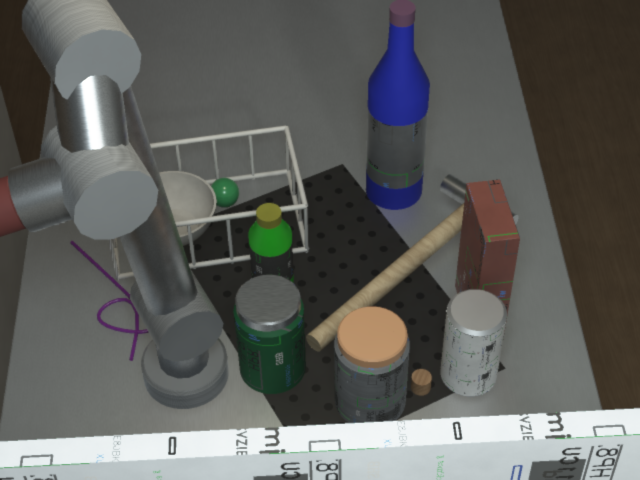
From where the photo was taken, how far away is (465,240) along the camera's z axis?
55.24 inches

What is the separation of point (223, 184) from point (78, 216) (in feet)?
1.902

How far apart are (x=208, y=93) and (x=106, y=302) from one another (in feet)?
1.327

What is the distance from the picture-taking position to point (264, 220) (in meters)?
1.409

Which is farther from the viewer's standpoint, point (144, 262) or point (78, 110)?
point (144, 262)

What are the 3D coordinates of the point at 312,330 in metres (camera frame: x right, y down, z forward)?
(-0.009, 0.108, 1.430)

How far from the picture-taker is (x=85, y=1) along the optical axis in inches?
39.15

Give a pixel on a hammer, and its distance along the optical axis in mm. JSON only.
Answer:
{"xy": [398, 266], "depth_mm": 1488}

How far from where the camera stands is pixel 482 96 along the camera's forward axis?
173.8 centimetres

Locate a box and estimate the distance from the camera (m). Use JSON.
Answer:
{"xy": [487, 242], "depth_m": 1.302}

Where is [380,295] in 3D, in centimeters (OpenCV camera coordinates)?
(7.4, 6.8, 146.8)

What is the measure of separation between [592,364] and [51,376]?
1.420 m

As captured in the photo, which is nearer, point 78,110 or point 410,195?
point 78,110

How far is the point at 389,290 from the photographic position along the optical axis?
1.478 m

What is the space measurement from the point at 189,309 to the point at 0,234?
291mm

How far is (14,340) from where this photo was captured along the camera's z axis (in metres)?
1.451

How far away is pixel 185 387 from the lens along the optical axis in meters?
1.359

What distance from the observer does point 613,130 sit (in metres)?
2.997
